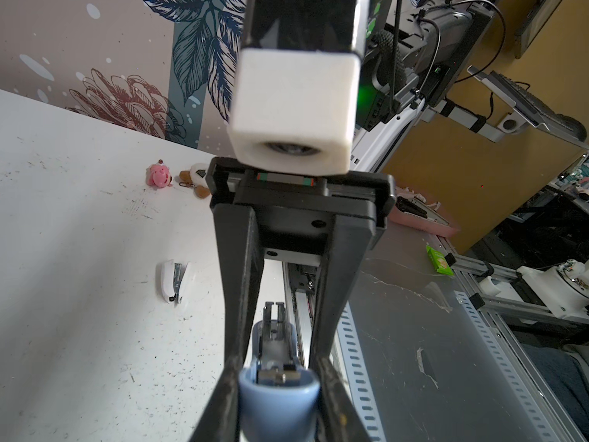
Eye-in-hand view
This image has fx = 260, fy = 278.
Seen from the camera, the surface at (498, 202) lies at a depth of 1.060 metres.
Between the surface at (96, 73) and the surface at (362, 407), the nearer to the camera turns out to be the surface at (362, 407).
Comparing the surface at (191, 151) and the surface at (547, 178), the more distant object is the surface at (547, 178).
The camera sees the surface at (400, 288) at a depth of 0.606 metres.
